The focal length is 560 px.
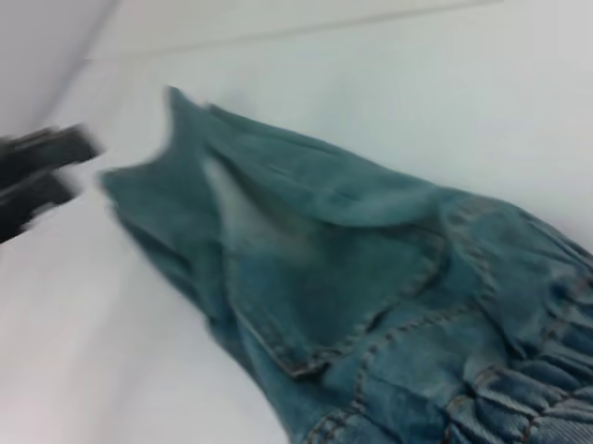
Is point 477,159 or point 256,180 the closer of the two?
point 477,159

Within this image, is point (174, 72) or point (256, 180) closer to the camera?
point (256, 180)

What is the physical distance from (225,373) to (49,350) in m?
0.257

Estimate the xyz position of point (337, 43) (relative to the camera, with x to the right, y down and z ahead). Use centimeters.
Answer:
(3.1, -15.8, 49.4)

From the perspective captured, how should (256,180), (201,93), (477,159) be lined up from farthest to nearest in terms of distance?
1. (201,93)
2. (256,180)
3. (477,159)

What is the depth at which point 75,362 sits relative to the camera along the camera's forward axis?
0.511 metres

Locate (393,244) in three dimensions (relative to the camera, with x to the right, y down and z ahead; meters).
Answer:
(0.055, 0.013, 0.341)

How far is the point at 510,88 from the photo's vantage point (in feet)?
1.163

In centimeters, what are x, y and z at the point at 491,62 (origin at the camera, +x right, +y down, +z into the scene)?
(12.5, -10.7, 37.5)

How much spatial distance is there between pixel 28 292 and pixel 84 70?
407 millimetres

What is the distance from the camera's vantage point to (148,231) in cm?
50.1

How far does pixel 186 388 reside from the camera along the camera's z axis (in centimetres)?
40.2

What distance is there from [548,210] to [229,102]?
1.155ft

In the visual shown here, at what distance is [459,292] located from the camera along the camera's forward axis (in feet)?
0.978

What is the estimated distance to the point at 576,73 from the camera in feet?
1.087

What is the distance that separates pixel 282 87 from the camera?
1.694 feet

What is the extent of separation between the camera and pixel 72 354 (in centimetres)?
52.0

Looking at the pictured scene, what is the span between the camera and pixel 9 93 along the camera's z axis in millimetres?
828

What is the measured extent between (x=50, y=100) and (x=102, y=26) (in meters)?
0.150

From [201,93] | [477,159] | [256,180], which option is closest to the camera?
[477,159]

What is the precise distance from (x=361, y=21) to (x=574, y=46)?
19.7 cm

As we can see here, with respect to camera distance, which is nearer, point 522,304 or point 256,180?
point 522,304

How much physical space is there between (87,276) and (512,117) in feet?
1.428
